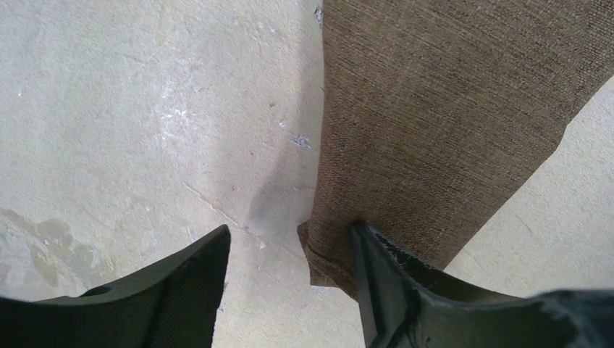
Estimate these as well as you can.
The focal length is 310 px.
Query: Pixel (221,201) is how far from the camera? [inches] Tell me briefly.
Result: Relative to the camera, pixel (221,201) sits at a depth of 6.4 in.
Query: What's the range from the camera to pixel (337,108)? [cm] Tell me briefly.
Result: Measured from the camera, pixel (337,108) is 12.3 cm away.
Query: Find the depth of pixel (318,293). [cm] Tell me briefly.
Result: The distance between the lens and pixel (318,293) is 18.7 cm.
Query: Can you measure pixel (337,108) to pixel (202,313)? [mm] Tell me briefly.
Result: The distance separating pixel (337,108) and pixel (202,313) is roughly 91 mm.
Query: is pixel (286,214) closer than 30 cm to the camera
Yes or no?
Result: yes
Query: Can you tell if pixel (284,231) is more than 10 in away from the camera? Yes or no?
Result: no
